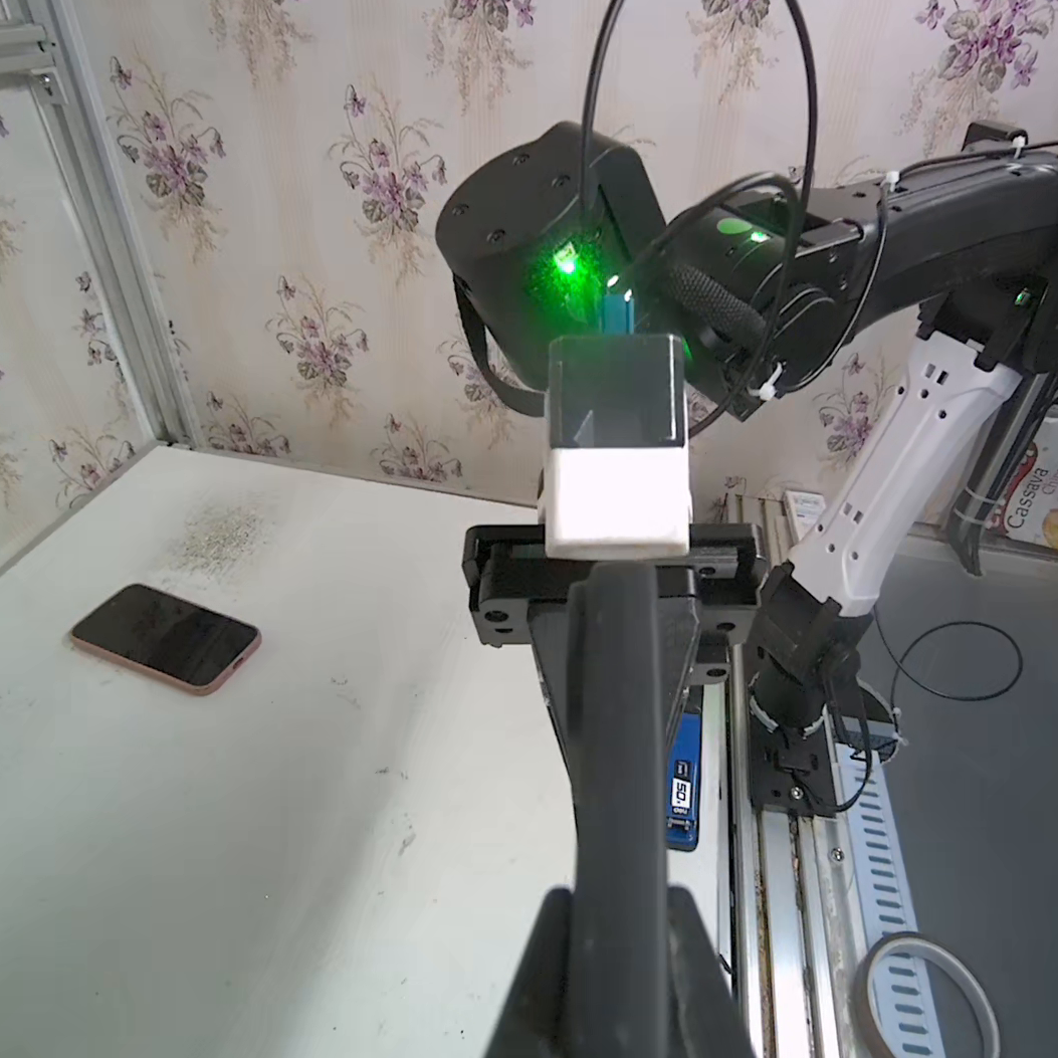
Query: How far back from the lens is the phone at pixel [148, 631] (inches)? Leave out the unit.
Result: 24.3
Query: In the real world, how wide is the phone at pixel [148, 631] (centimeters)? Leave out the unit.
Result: 7.4
